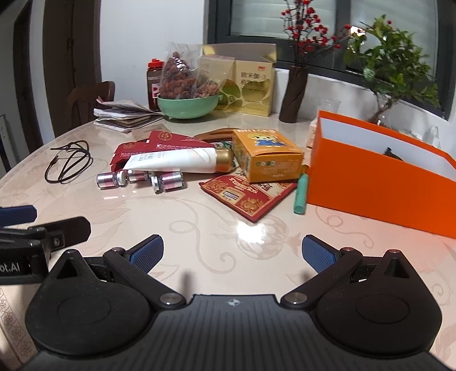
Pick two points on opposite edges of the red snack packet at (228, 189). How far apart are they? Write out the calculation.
True size: about 10.9 cm
Edges: (201, 182), (277, 203)
Size in the image = sqrt((277 - 201)^2 + (203 - 182)^2) = 79 px
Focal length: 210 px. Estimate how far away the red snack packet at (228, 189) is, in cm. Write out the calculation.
Distance from the camera = focal length * true size / size in the image = 210 * 10.9 / 79 = 29.0 cm
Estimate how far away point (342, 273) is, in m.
0.067
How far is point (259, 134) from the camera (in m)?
0.334
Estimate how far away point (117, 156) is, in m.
0.322
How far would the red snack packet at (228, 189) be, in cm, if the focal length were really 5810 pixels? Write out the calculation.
Distance from the camera = focal length * true size / size in the image = 5810 * 10.9 / 79 = 801.6 cm
